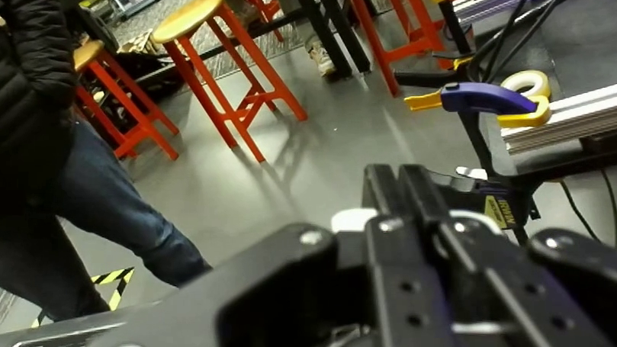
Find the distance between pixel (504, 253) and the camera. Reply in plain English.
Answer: The depth of pixel (504, 253) is 0.4 ft.
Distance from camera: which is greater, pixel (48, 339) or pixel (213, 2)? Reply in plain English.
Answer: Of pixel (48, 339) and pixel (213, 2), the camera is farther from pixel (213, 2).
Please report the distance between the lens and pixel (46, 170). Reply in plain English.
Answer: Pixel (46, 170) has a depth from the camera of 4.0 ft.
